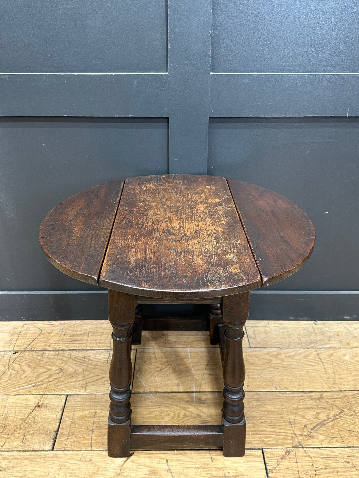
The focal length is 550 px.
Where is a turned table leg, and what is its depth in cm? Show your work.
Position in the image: (120, 373)
Edge pixels: (118, 456), (121, 292)
Span in pixels = √((121 − 118)² + (456 − 292)²) = 164 px
True span ≈ 35.5 cm
Distance from the camera = focal length × true span / span in pixels = 550 × 35.5 / 164 = 119.1 cm
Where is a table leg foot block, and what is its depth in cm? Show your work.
Position in the image: (234, 438)
Edge pixels: (233, 456), (234, 423)
Span in pixels = √((234 − 233)² + (456 − 423)²) = 33 px
True span ≈ 7.4 cm
Distance from the camera = focal length × true span / span in pixels = 550 × 7.4 / 33 = 123.3 cm
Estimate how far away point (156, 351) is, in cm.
154.0
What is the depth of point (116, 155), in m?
1.463
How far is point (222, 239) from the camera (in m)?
1.125
